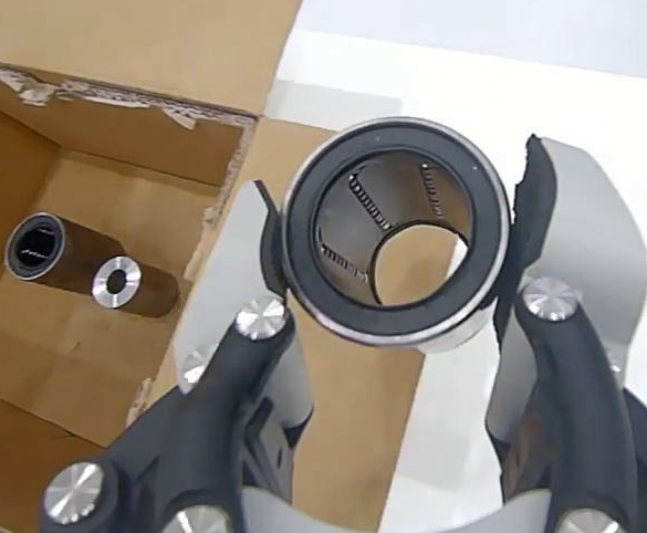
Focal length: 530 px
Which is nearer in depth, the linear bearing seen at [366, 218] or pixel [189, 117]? the linear bearing seen at [366, 218]
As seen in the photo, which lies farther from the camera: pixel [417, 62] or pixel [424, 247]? Pixel [417, 62] is the farther one.
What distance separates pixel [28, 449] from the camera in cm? Roughly 39.1 centimetres from the viewpoint.
